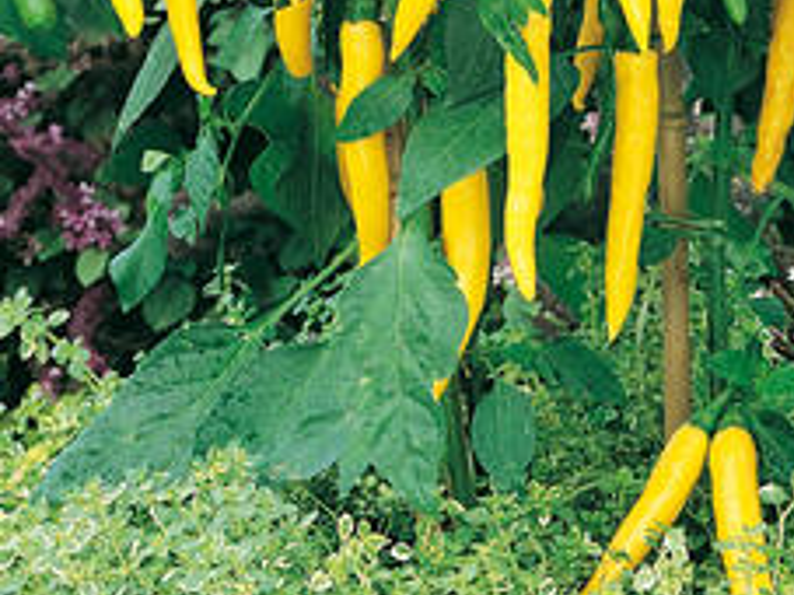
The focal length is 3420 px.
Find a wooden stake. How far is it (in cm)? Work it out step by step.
Position in the image: (680, 253)
Edge pixels: (669, 54), (676, 428)
Size in pixels = √((676 − 669)² + (428 − 54)²) = 374 px
Physical size ≈ 16.6 cm
Depth = focal length × physical size ÷ size in pixels = 3420 × 16.6 ÷ 374 = 151.8 cm
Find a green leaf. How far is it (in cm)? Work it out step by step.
Position in the image: (383, 376)
Edge pixels: (344, 488), (424, 239)
Size in pixels = √((424 − 344)² + (488 − 239)²) = 262 px
Physical size ≈ 10.3 cm
Depth = focal length × physical size ÷ size in pixels = 3420 × 10.3 ÷ 262 = 134.5 cm
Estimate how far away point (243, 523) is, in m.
1.434
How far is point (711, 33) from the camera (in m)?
1.461
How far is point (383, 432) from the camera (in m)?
1.327
